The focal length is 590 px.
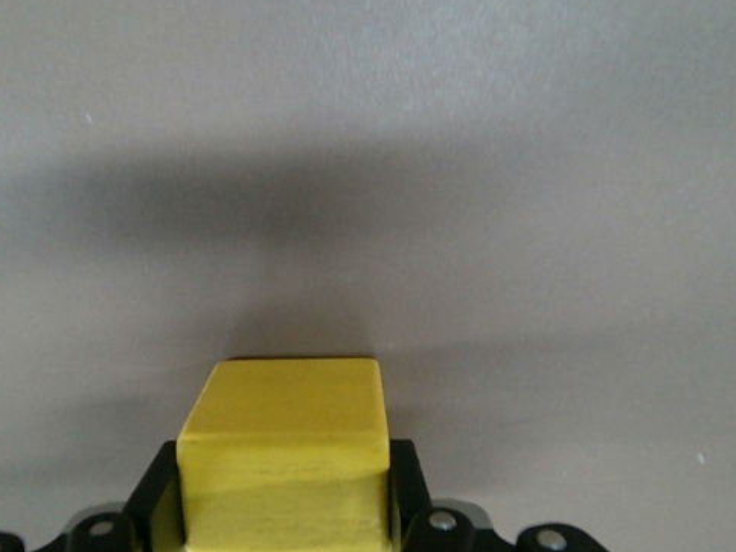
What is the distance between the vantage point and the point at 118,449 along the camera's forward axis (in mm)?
190

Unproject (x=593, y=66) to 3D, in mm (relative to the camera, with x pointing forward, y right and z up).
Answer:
(162, 61, 57)

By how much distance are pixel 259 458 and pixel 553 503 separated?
11.0 cm

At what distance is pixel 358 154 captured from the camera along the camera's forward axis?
16.7 cm

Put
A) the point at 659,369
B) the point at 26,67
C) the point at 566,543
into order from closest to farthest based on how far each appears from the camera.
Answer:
the point at 566,543 < the point at 26,67 < the point at 659,369

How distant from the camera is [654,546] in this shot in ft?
0.67

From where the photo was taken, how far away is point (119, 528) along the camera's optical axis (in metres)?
0.11

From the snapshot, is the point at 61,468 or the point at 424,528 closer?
the point at 424,528

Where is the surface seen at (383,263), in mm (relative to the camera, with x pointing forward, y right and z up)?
(175, 4, 4)

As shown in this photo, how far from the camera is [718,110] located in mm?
166

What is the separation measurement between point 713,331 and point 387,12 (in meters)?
0.13

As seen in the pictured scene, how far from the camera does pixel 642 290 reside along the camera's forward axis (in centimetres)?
17.9

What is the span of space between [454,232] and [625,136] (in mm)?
54

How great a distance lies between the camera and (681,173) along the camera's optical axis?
17.0 centimetres

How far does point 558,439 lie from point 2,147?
191 millimetres

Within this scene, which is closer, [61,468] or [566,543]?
[566,543]

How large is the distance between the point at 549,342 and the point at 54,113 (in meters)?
0.16

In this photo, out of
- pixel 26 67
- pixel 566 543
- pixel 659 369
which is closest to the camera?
pixel 566 543

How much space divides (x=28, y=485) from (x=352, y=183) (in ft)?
0.49

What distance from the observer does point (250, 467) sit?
13.6 cm

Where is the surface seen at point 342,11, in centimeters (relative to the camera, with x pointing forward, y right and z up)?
(15.7, -0.7, 7.2)

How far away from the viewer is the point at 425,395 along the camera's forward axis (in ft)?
0.61

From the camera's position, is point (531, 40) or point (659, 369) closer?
point (531, 40)
